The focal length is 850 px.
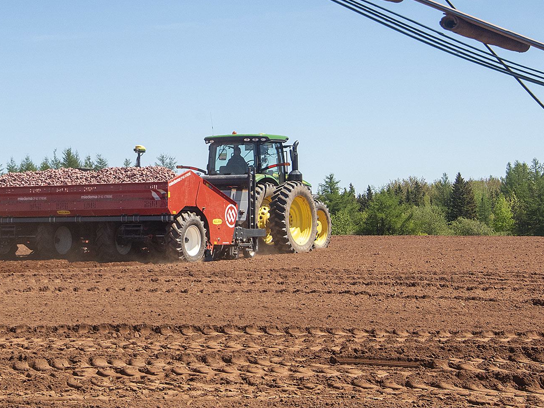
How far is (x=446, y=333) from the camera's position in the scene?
8555mm

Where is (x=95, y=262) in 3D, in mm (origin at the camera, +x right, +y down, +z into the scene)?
(-3248, 1081, 15461)

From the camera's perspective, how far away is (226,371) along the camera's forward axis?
6.90m

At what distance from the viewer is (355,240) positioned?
27.1 meters

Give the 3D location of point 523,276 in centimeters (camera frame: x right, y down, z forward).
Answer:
(397, 114, 1414)

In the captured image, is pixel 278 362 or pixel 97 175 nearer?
pixel 278 362

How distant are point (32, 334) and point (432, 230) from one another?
33.5 metres

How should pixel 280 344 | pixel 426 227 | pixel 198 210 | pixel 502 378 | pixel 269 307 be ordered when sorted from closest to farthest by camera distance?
pixel 502 378, pixel 280 344, pixel 269 307, pixel 198 210, pixel 426 227

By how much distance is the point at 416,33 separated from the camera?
352 cm

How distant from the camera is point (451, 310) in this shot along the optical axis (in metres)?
10.2

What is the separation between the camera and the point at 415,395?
6226 millimetres

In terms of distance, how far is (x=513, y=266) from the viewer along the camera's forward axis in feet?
52.8

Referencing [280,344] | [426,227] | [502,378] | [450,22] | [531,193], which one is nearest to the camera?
[450,22]

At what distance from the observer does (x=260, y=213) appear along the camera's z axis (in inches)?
686

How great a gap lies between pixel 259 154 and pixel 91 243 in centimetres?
401

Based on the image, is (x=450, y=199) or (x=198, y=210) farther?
(x=450, y=199)

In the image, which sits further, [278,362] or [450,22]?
[278,362]

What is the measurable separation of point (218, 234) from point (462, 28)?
12.7 meters

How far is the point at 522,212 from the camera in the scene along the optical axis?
45859mm

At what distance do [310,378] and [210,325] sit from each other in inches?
92.3

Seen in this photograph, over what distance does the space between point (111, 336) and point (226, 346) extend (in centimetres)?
121

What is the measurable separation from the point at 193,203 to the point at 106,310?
5.54 m

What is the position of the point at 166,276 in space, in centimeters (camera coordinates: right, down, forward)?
(-166, 113, 1321)
